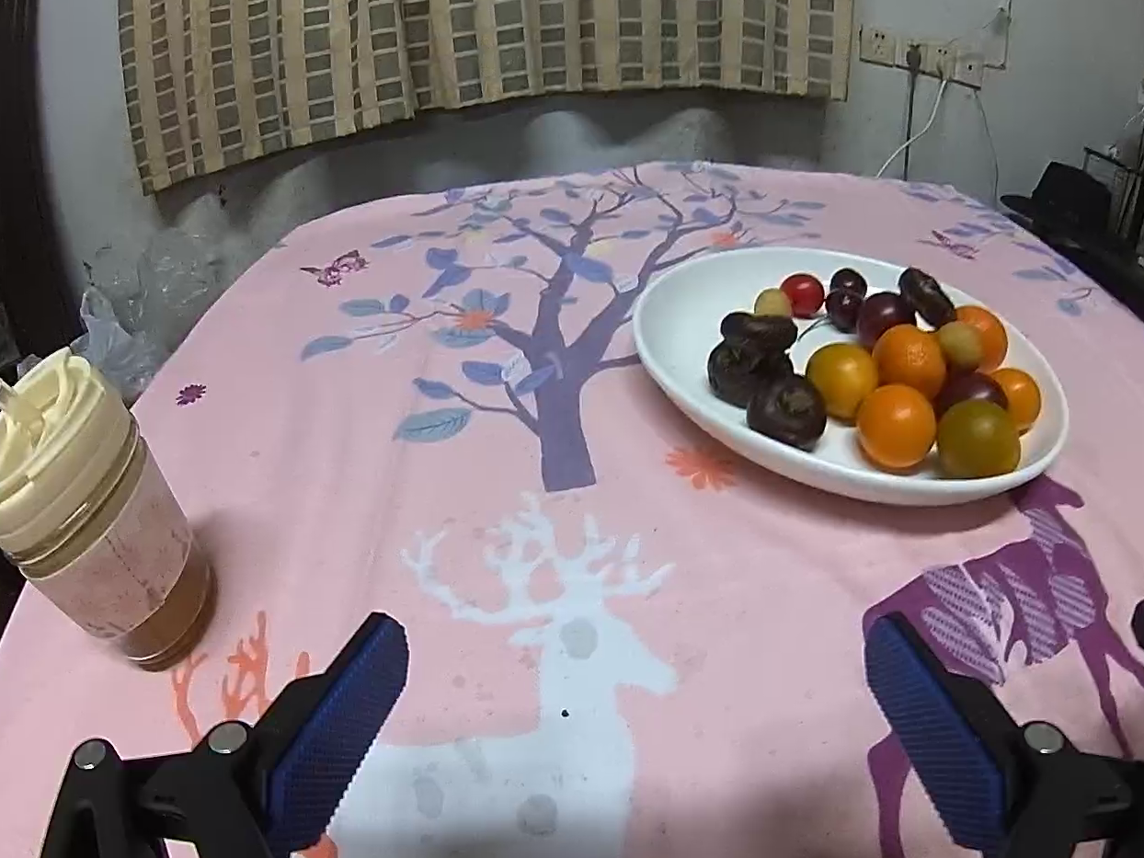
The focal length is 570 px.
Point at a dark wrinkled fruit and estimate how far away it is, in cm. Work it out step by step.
Pixel: (788, 411)
Edge pixels: (757, 392), (825, 426)
Apparent span = √((825 - 757)² + (426 - 392)²) = 76 px
Actual span ≈ 3.5 cm
Distance = focal length × actual span / apparent span = 570 × 3.5 / 76 = 26.2 cm
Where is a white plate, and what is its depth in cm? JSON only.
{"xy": [676, 320], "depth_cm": 33.0}
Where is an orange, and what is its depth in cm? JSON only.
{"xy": [896, 416], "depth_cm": 23.2}
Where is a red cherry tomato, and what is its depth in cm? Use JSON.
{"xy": [804, 291], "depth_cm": 34.9}
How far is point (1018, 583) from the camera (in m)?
0.20
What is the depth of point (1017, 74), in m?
0.88
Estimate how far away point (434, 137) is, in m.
0.90
